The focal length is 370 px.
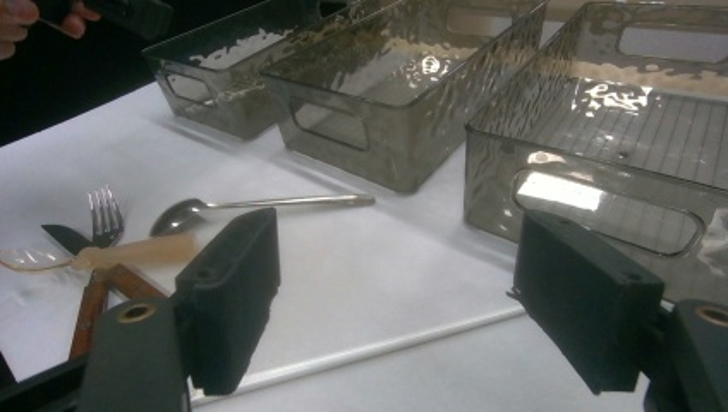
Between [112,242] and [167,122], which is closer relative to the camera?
[112,242]

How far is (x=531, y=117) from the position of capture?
31.2 cm

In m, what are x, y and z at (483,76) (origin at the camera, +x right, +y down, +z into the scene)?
(0.100, -0.109, 0.312)

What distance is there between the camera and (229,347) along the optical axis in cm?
7.1

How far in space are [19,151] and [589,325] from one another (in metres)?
0.57

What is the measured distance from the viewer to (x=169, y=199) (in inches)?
12.89

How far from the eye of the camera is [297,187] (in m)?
0.32

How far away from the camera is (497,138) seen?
7.96 inches

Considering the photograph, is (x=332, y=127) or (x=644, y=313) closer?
(x=644, y=313)

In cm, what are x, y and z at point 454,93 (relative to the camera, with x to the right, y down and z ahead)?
(6.9, -8.5, 28.3)

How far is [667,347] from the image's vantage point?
0.06 metres

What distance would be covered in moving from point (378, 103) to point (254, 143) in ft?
0.59

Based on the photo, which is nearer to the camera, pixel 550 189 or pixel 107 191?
pixel 550 189

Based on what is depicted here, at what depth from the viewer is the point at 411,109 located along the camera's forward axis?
0.800 ft

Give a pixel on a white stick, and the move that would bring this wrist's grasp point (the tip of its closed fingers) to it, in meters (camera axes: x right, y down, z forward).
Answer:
(370, 349), offset (-0.005, 0.072, 0.091)

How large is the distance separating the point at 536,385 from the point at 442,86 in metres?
0.19

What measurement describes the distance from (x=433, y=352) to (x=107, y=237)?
26.7cm

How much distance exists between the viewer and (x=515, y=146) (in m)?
0.20
